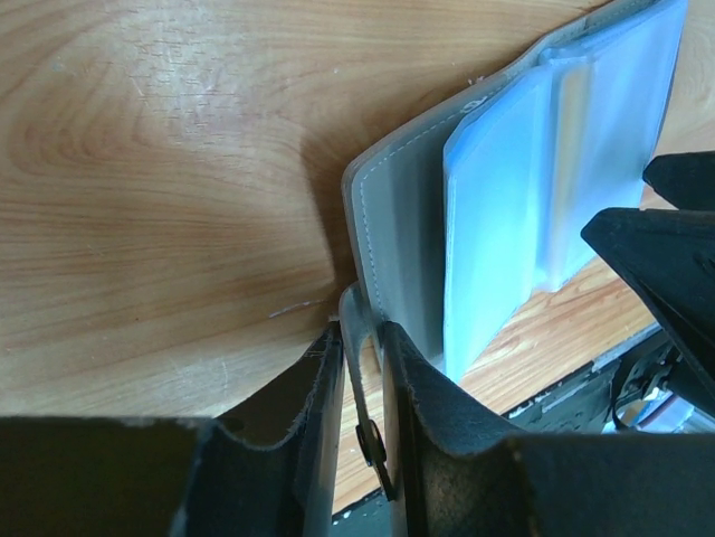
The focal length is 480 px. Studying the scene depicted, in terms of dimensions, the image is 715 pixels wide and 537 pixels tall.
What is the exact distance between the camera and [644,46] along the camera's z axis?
0.158 meters

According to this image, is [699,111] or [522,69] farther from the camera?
[699,111]

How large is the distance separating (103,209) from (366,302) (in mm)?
71

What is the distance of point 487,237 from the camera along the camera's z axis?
148mm

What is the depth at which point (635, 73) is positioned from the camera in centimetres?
16.1

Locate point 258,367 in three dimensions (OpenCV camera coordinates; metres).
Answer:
(-0.028, 0.028, 0.139)

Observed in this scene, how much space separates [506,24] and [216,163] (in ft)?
0.293

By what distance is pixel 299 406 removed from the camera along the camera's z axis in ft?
0.270

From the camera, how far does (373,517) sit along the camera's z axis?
22.8 centimetres

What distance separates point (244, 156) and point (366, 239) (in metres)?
0.039

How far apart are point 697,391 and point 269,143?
425 millimetres

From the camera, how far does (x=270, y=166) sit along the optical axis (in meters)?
0.111

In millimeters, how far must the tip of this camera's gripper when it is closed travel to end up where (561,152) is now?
86

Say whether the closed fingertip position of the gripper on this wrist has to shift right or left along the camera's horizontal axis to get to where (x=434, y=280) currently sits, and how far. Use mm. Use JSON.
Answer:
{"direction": "right", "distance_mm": 23}

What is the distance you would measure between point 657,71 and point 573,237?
0.214ft

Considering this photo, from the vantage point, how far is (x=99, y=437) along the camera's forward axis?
0.032 m

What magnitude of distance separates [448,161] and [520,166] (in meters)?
0.034

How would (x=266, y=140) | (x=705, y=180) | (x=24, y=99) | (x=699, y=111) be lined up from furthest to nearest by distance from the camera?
1. (x=699, y=111)
2. (x=705, y=180)
3. (x=266, y=140)
4. (x=24, y=99)

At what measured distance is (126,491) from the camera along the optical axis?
30 millimetres

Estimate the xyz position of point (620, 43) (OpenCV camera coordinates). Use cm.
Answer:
(8.2, -7.0, 14.8)

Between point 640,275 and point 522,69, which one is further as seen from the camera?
point 640,275

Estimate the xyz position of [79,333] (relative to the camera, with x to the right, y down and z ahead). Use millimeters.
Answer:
(-59, 14, 103)

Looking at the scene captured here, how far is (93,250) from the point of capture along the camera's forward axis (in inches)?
3.82

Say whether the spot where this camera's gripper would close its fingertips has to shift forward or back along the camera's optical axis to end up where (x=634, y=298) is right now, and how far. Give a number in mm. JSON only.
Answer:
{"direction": "forward", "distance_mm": 158}

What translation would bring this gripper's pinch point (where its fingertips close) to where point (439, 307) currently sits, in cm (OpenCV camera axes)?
(2.6, -0.6, 1.1)

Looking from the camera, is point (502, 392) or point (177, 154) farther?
point (502, 392)

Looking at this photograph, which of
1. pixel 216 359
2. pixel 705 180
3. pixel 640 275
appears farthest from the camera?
pixel 705 180
